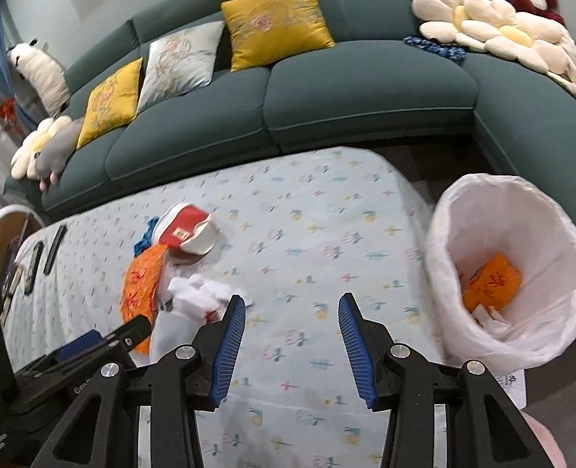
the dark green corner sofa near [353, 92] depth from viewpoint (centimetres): 67.0
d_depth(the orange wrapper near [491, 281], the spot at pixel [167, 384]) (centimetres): 28.4
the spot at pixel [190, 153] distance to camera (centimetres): 82.4
